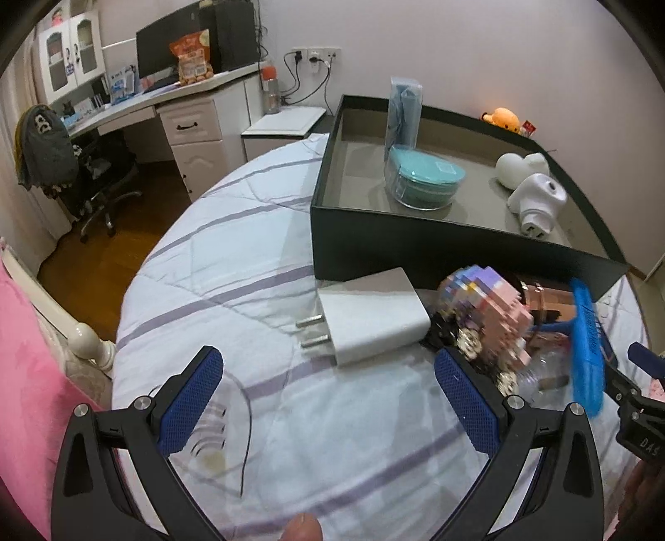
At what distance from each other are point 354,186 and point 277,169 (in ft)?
0.26

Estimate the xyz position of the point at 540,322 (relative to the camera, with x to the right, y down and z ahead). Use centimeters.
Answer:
(11.7, 2.7, 10.1)

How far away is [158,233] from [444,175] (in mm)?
1466

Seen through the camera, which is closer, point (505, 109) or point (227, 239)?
point (227, 239)

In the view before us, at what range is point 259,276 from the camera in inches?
6.15

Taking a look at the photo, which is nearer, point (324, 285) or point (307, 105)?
point (324, 285)

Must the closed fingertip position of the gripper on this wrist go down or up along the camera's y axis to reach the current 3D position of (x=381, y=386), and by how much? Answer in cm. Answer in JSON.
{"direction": "down", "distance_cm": 2.1}

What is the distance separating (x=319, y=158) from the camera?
0.25m

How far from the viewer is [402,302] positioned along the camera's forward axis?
4.87 inches

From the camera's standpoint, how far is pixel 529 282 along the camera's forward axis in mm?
109

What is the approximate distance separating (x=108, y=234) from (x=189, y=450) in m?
1.77

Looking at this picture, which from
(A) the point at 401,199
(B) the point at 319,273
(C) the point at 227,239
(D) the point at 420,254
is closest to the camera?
(D) the point at 420,254

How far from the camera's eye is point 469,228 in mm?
110

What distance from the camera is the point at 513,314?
0.307ft

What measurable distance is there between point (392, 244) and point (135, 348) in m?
0.16

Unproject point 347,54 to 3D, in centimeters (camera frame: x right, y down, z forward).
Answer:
(10.0, -104.2, 88.5)

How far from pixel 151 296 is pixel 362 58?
1.30 m

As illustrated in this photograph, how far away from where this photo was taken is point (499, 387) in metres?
0.09

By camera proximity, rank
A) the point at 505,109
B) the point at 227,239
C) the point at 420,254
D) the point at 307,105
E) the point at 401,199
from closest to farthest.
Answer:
the point at 420,254
the point at 227,239
the point at 401,199
the point at 505,109
the point at 307,105

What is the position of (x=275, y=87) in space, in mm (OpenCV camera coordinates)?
(-247, -915, 997)

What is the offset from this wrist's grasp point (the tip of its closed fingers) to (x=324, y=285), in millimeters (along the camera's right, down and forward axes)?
(-1, -28, 25)

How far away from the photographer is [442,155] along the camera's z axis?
10.52 inches

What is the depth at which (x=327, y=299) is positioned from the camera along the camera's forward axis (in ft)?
0.42

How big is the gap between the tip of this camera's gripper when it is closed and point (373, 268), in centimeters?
4.9

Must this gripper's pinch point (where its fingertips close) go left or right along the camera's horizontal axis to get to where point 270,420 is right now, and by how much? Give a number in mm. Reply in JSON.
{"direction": "left", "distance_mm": 26}

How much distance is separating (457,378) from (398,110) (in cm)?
22.7

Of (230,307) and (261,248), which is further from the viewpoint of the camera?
(261,248)
